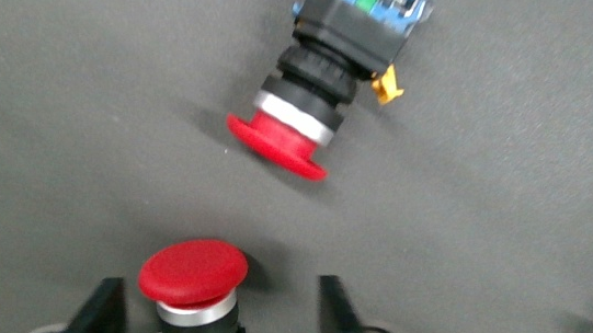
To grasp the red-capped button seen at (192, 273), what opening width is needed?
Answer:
That'd be about 3.8 cm.
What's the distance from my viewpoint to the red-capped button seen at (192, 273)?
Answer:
I'd estimate 14.6 cm.
